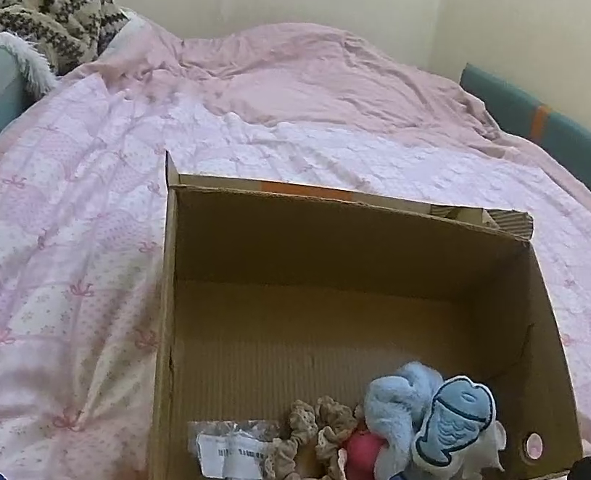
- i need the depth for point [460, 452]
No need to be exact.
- Close to 23 centimetres.
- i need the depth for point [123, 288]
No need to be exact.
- Close to 38 centimetres.
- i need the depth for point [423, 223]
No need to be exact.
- Close to 32 centimetres.
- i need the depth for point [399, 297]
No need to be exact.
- Close to 40 centimetres.
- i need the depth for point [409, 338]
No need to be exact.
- Close to 37 centimetres.
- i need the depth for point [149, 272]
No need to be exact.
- Close to 41 centimetres.
